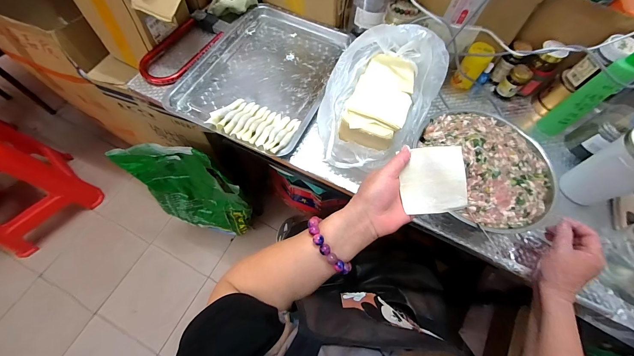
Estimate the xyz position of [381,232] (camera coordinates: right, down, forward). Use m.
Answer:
(0.078, 0.066, 0.328)

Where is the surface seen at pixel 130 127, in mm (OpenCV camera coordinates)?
(-704, -189, 1017)

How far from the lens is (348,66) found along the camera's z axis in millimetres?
493

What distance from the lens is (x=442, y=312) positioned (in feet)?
1.92

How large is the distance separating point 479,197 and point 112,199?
142.9 centimetres

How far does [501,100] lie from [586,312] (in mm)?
438

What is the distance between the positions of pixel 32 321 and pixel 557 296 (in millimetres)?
1664

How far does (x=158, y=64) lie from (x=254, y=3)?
272 mm

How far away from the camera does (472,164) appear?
431 mm

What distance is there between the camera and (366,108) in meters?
0.43

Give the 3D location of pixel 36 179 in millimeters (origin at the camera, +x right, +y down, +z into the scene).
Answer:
(-986, 7, 950)

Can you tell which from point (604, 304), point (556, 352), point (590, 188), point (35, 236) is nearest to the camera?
point (556, 352)

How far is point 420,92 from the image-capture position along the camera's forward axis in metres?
0.49

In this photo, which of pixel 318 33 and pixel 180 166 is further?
pixel 180 166

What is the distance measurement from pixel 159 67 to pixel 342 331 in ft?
2.11

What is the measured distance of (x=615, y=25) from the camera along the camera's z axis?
0.48m

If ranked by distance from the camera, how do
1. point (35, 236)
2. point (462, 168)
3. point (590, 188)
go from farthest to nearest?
point (35, 236), point (590, 188), point (462, 168)

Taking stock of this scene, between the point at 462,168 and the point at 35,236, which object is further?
the point at 35,236

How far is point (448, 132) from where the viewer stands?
0.47m

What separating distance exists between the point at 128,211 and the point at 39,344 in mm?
585

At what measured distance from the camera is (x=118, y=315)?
3.326 ft

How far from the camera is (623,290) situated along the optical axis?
17.27 inches

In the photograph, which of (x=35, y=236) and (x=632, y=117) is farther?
(x=35, y=236)
